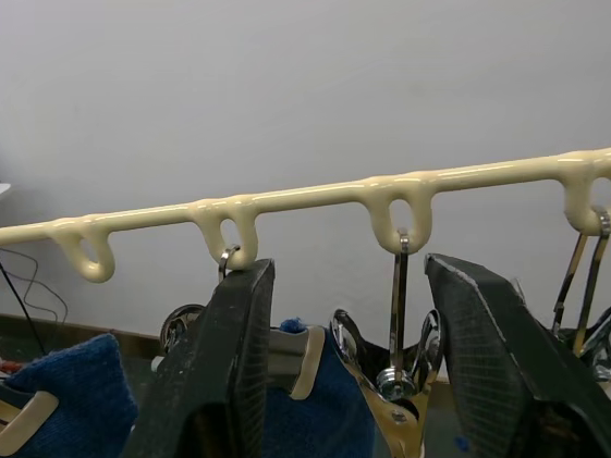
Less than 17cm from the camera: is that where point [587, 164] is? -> Yes
